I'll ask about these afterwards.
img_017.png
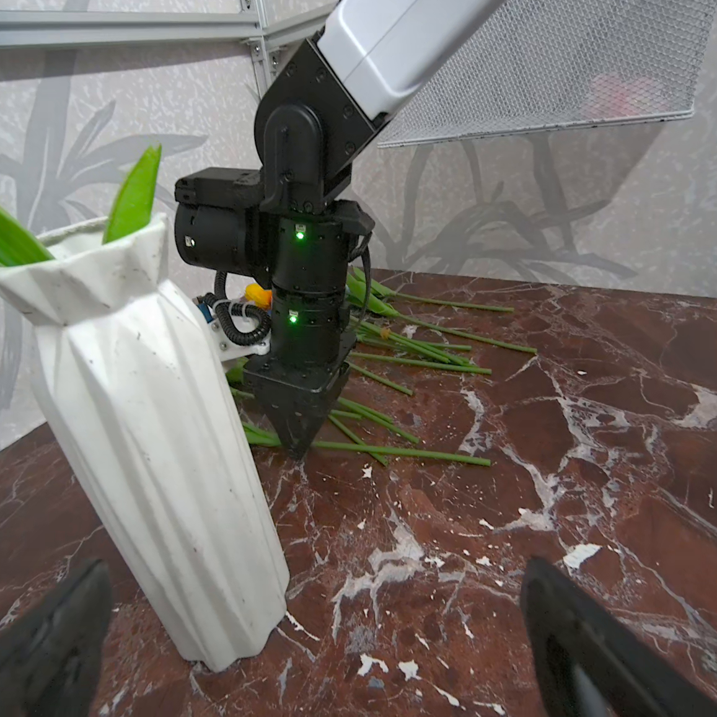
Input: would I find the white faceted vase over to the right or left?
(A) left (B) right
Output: A
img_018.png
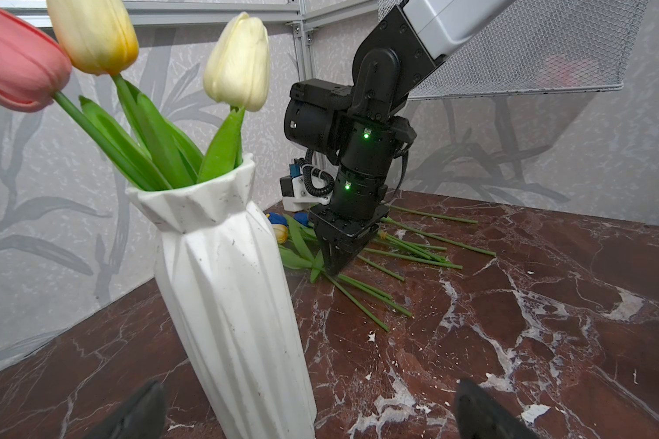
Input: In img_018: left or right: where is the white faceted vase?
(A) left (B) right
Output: A
